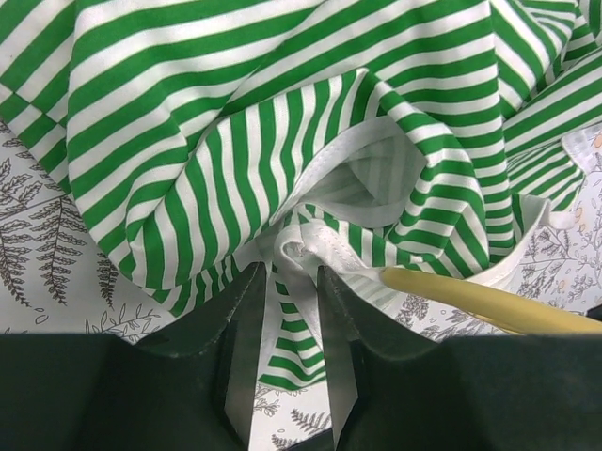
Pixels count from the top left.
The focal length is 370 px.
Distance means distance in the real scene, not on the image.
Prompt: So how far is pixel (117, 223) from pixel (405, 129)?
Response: 10.2 centimeters.

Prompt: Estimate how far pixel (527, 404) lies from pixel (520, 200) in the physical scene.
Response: 20.6 centimeters.

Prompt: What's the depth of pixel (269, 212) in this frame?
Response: 13.7 centimeters.

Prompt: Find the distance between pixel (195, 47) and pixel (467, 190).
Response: 10.8 centimeters.

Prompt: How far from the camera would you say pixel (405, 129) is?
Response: 13.1 centimeters.

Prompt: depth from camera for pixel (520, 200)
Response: 20.3 centimeters.

